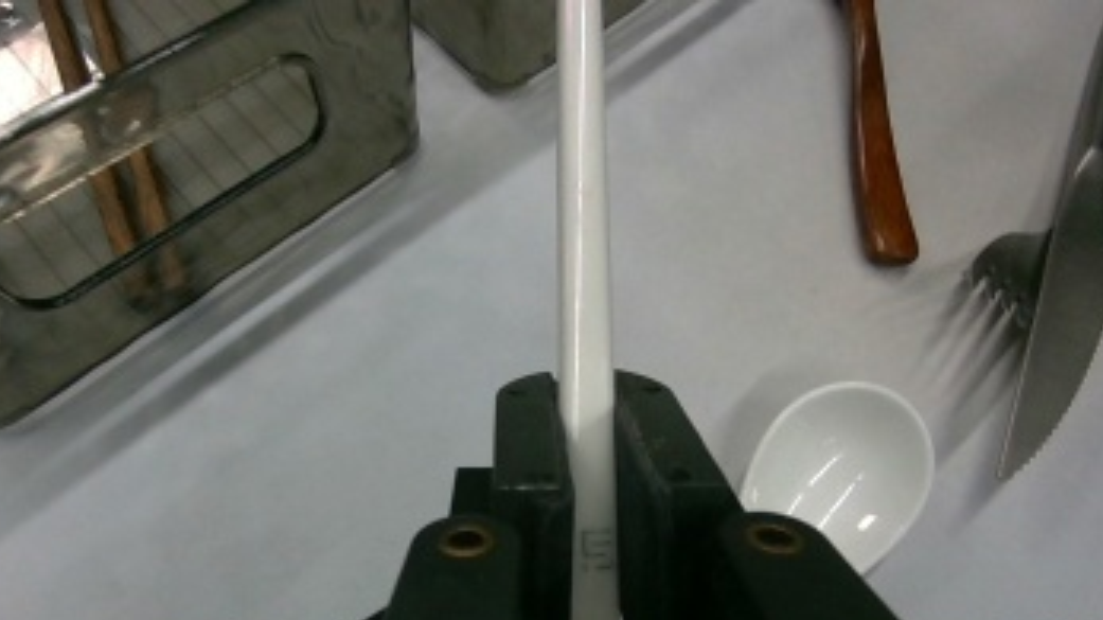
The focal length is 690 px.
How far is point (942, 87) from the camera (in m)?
0.24
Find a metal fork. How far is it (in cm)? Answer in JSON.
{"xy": [1009, 262], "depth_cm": 21.6}
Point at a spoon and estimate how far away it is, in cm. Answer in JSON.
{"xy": [840, 465], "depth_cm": 18.0}
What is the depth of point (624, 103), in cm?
23.2
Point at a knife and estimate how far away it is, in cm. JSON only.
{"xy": [1085, 255], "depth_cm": 20.9}
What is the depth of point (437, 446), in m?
0.19
